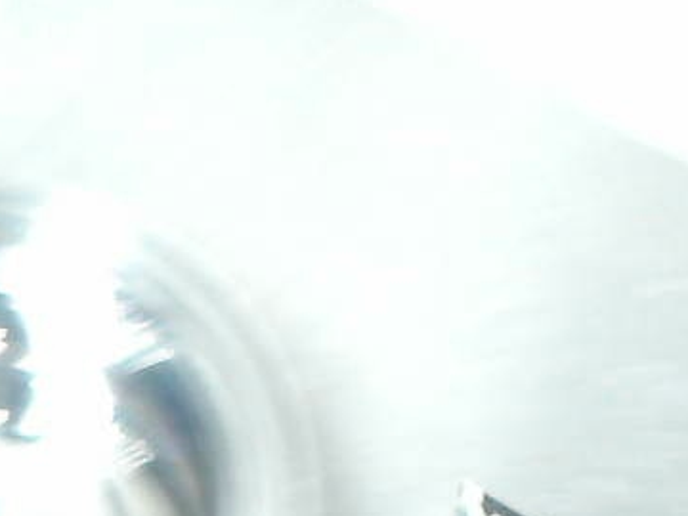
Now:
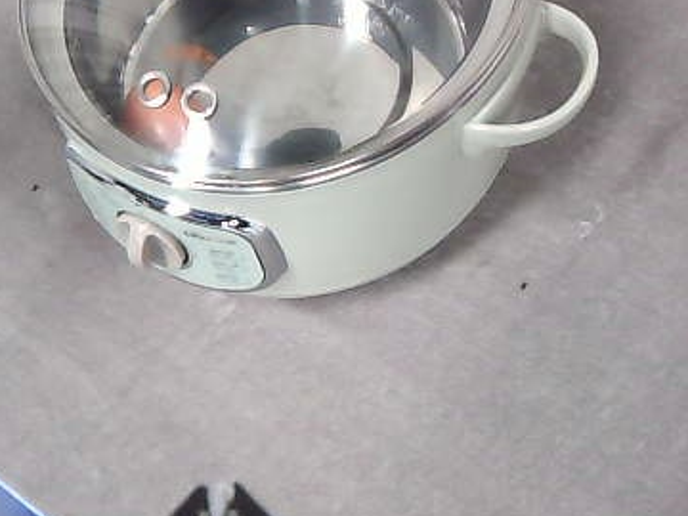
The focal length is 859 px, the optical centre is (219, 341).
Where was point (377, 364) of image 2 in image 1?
out of view
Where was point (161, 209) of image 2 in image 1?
out of view
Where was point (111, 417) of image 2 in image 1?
out of view
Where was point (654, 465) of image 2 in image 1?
out of view
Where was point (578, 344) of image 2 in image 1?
out of view
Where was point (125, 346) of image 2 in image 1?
out of view
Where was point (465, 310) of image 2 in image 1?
out of view
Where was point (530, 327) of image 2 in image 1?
out of view
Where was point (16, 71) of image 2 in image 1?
out of view
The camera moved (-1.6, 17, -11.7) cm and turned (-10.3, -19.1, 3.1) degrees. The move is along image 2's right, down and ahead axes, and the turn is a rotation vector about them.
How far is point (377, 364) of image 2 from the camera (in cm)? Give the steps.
Same point in image 1: out of view, so can't triangulate
Estimated depth ~ 46.8 cm
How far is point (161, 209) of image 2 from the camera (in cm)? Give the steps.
Same point in image 1: out of view, so can't triangulate
Estimated depth ~ 39.2 cm
